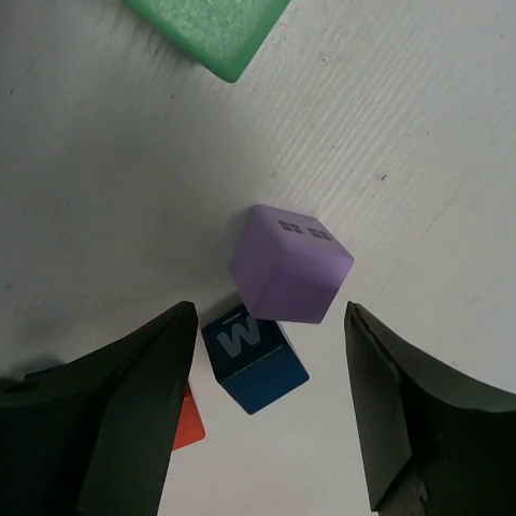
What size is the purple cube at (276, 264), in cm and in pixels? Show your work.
True size ≈ 4.0 cm
Opposite edges: (237, 250), (339, 287)
Apparent size = sqrt((339 - 237)^2 + (287 - 250)^2) = 109 px
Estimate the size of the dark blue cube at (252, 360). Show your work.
True size ≈ 3.9 cm
Opposite edges: (225, 315), (275, 399)
Apparent size = sqrt((275 - 225)^2 + (399 - 315)^2) = 98 px
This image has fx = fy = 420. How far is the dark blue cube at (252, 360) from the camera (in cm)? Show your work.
Distance = focal length * true size / apparent size = 420 * 3.9 / 98 = 16.7 cm
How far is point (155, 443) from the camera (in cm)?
10.7
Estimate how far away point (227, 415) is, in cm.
21.2
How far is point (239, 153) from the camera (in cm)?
13.9
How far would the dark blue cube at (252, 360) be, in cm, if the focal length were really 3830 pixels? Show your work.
Distance = focal length * true size / apparent size = 3830 * 3.9 / 98 = 152.4 cm
